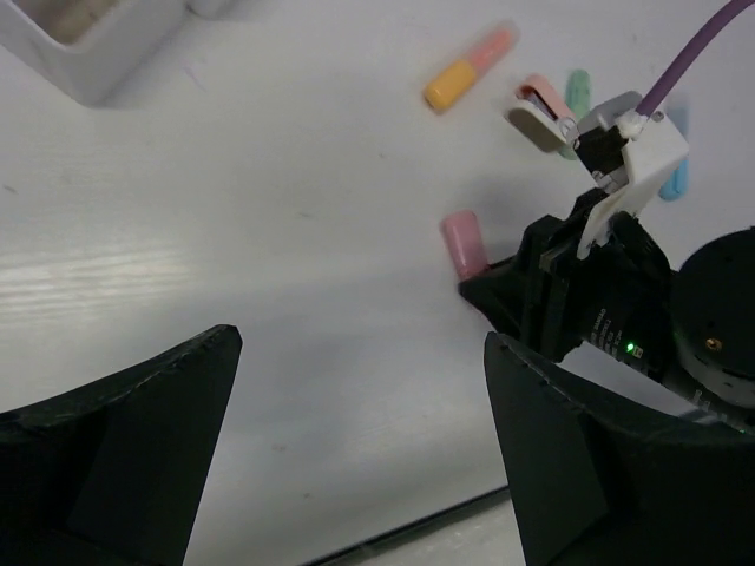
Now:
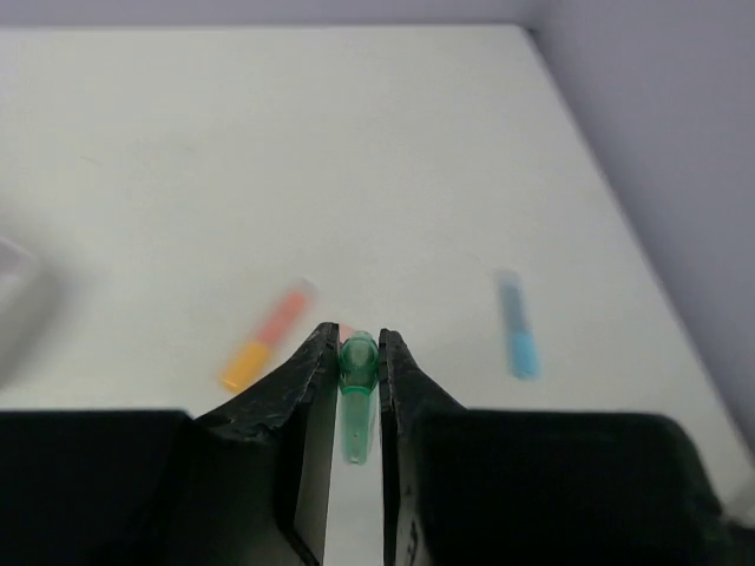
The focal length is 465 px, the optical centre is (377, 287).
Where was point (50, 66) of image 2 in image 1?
out of view
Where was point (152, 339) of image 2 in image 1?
[368, 25]
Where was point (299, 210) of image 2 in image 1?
out of view
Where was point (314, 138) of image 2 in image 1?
out of view
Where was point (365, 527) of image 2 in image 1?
hidden
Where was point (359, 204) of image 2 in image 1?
out of view
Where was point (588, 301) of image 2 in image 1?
[736, 149]
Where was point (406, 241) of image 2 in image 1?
[601, 23]
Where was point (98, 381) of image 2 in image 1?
[316, 48]
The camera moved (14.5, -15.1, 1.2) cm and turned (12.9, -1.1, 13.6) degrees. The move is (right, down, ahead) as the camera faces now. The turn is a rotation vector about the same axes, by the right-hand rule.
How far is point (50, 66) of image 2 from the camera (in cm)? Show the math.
In image 1: out of view, so can't triangulate
Depth by eye ~ 41.5 cm
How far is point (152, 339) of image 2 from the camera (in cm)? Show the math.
In image 1: (368, 25)
Lens distortion: small
With the camera's turn undone = (368, 25) rotated by (-12.9, 1.1, -13.6) degrees = (333, 156)
Disparity in y = 156 - 339 = -183 px
Pixels from centre = 156 - 287 = -131 px
Depth = (focal length * move down - pixels from centre * move ahead) / disparity = (465 * (-15.1) - (-131) * 1.2) / (-183) = (-7021.5 - (-157.2)) / (-183) = -6864.3 / (-183) = 37.5 cm
